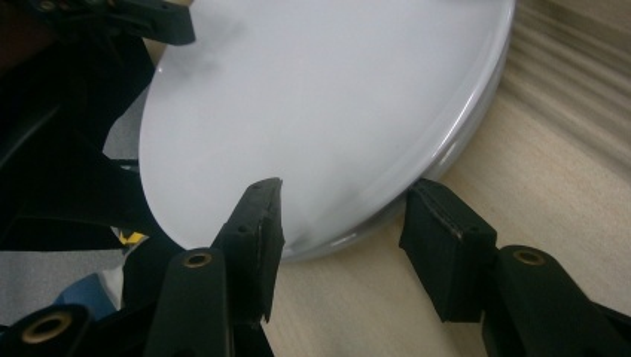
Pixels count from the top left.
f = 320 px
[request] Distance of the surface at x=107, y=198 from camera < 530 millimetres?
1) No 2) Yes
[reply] 2
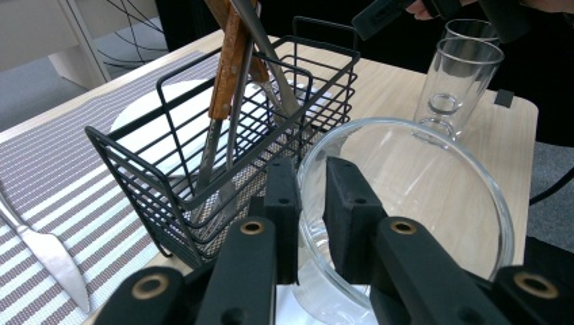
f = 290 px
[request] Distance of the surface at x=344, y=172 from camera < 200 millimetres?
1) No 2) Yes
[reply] 2
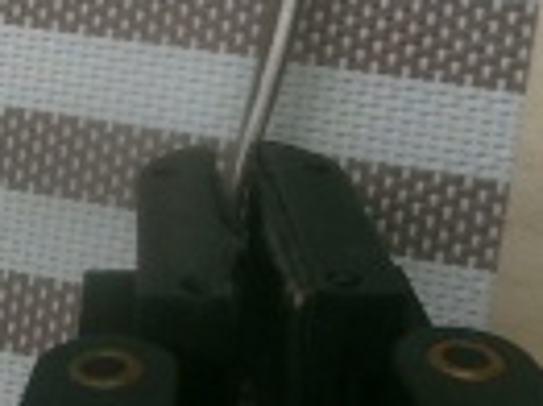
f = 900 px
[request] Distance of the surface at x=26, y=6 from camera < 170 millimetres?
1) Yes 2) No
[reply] 1
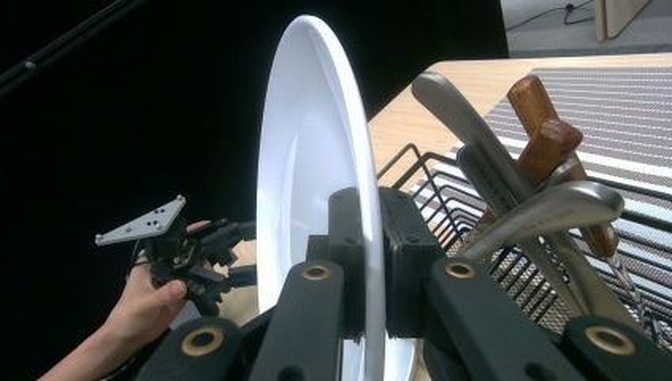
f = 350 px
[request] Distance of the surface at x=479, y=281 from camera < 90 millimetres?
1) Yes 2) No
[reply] 1
